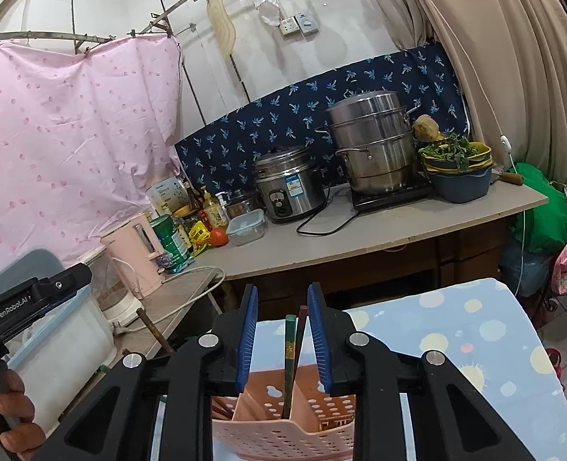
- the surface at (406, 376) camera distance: 0.063 m
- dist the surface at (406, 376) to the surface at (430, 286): 0.906 m
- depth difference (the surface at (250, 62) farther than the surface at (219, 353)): 1.016 m
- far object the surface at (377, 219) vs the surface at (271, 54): the surface at (271, 54)
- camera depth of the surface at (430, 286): 0.802 m
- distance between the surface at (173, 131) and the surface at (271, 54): 0.659 m
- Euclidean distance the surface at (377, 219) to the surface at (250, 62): 1.005 m
